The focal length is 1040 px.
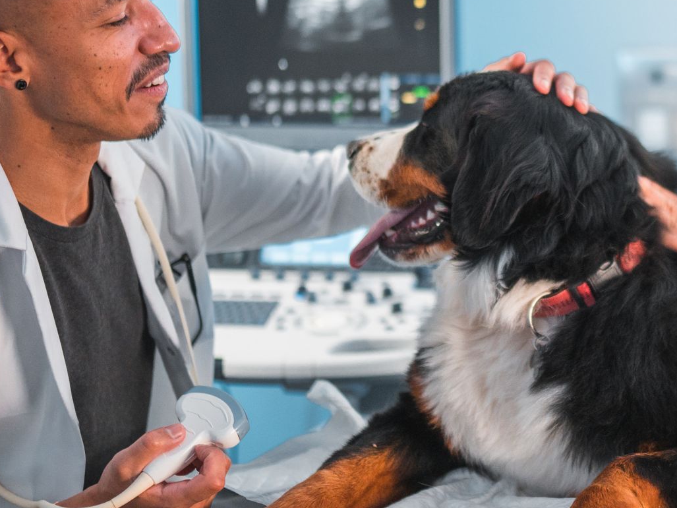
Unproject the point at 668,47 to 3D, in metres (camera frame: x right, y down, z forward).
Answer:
(1.15, -0.72, 3.58)

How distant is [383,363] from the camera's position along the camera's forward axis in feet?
6.58

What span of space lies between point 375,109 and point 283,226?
746 mm

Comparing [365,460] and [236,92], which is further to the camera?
[236,92]

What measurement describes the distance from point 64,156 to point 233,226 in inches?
20.9

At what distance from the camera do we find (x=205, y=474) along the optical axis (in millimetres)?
1163

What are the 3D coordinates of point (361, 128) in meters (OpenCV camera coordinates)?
(0.06, -0.31, 2.61)

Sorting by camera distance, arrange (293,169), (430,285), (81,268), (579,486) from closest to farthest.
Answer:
(579,486) → (81,268) → (293,169) → (430,285)

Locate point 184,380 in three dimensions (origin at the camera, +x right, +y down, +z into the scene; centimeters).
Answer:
(-24, 20, 164)

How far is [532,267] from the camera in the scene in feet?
4.17

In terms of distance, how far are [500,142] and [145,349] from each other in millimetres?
693

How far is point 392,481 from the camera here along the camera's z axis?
4.26 ft

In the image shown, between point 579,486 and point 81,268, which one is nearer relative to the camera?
point 579,486

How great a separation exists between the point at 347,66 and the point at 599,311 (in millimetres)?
1522

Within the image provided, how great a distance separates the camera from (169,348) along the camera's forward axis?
163 cm

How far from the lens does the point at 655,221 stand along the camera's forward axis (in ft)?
4.20

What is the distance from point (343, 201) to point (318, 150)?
2.29 ft

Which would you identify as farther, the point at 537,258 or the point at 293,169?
the point at 293,169

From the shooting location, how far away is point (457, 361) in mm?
1361

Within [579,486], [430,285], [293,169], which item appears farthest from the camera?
[430,285]

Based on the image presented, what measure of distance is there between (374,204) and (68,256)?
0.45 m

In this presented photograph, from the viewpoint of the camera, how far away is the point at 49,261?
4.96ft

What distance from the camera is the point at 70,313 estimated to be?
1.53 meters
